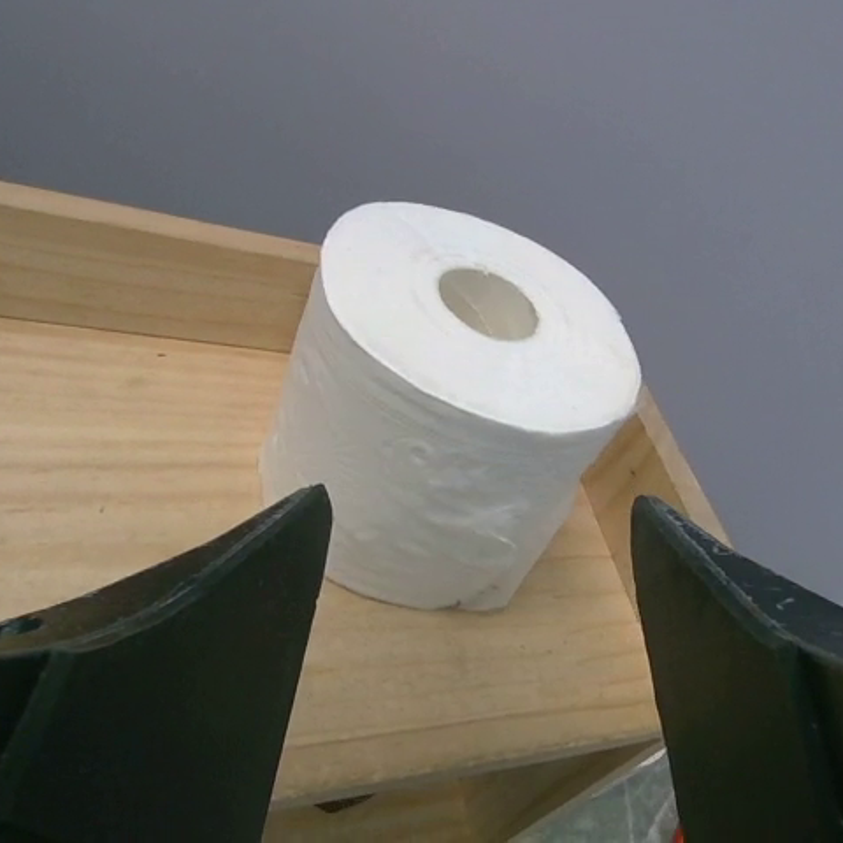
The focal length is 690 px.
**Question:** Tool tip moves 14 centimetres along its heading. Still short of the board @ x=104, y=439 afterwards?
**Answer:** no

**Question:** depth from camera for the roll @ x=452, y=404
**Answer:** 18.5 centimetres

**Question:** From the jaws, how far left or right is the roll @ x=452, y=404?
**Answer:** 0.9 centimetres to the left

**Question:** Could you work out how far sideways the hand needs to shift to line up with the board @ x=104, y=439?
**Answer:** 13.9 centimetres to the left

